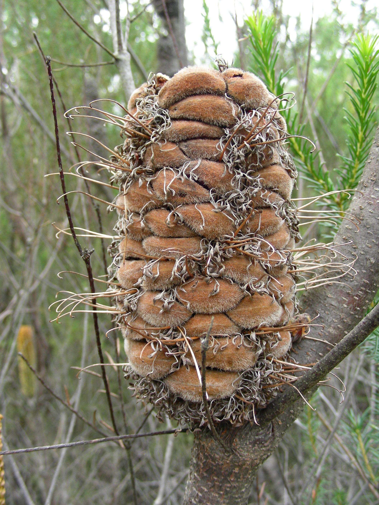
How long is the banksia cone at (205,243) please?
Answer: 13.5cm.
I'm about to grab the banksia cone at (205,243). How wide is it?
Answer: 7.1cm.
